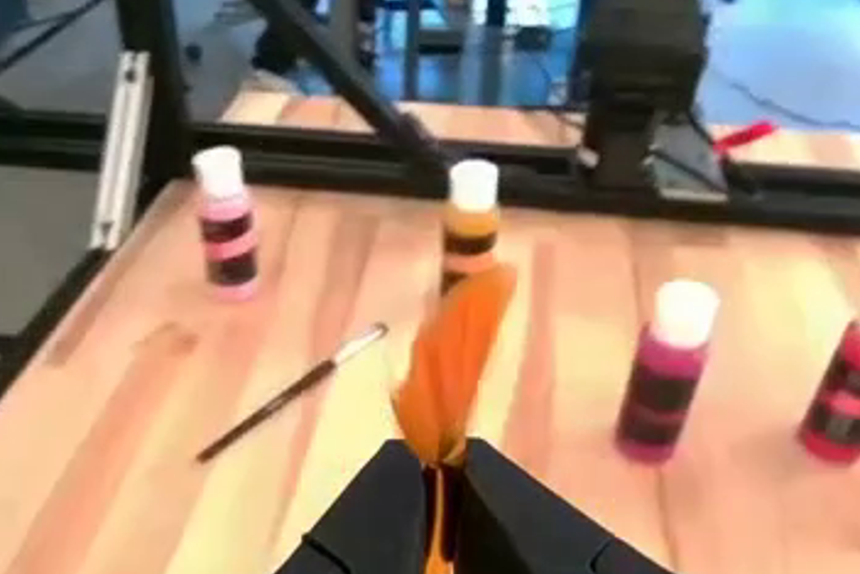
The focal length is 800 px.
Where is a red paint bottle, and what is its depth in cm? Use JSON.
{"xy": [677, 337], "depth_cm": 37.3}
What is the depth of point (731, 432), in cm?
44.0
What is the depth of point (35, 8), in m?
3.49
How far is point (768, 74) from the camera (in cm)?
290.2
